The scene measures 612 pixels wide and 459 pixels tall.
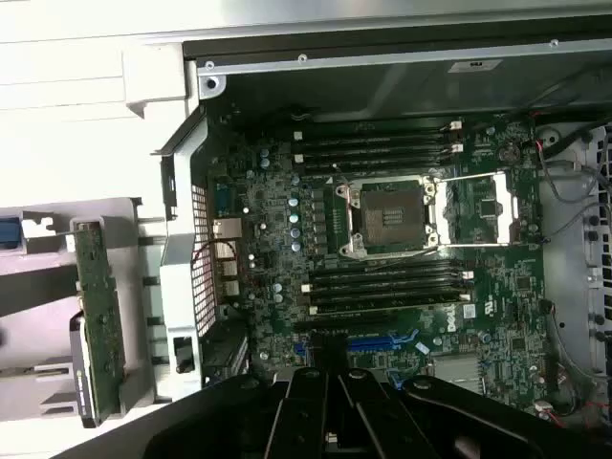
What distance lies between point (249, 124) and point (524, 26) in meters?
0.215

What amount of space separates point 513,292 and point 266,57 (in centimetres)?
31.2

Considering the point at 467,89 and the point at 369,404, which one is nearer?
the point at 369,404

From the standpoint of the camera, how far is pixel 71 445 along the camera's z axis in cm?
37.8

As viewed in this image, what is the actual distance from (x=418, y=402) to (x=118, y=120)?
37.6 cm

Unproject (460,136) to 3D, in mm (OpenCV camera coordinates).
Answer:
(140, -88, 338)

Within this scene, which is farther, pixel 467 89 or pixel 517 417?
pixel 467 89

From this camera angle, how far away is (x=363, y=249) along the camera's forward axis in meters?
0.351

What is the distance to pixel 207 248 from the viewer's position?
1.014 feet

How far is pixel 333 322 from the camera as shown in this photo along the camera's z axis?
35.4 centimetres

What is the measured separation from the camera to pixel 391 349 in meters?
0.357

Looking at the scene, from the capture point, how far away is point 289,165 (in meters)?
0.349

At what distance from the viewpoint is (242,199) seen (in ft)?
1.154

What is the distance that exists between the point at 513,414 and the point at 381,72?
0.630 feet

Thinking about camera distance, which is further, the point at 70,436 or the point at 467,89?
the point at 70,436

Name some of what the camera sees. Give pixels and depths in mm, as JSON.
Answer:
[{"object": "gpu", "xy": [97, 316], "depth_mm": 305}]

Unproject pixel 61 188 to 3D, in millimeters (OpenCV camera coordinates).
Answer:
(-240, -45, 367)

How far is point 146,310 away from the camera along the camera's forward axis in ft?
1.223
